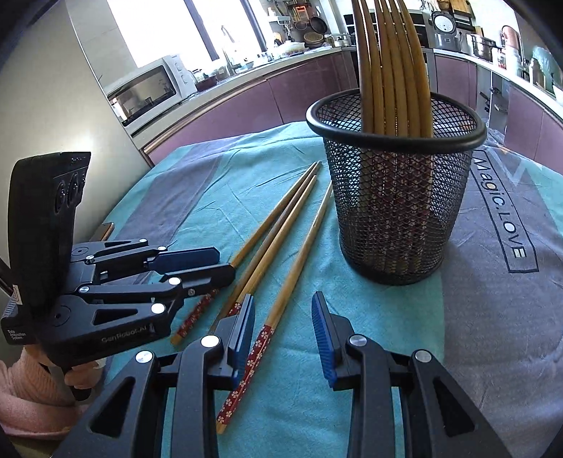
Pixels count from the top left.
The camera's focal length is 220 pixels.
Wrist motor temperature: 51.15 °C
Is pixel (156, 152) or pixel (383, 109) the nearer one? pixel (383, 109)
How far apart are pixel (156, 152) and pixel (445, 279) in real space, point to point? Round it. 29 inches
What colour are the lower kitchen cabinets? Muted purple
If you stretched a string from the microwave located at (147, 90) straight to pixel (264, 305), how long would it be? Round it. 37 inches
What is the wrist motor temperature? The wrist motor temperature is 51.15 °C.
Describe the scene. A black gripper reaches over a cloth-covered table where several thin wooden sticks lie beside a mesh holder with more sticks standing in it. Behind the table is a kitchen with a microwave, counters and cabinets. A person's hand is partly visible at the lower left.
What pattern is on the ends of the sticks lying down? Small light marks on dark red
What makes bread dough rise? Gas produced by yeast
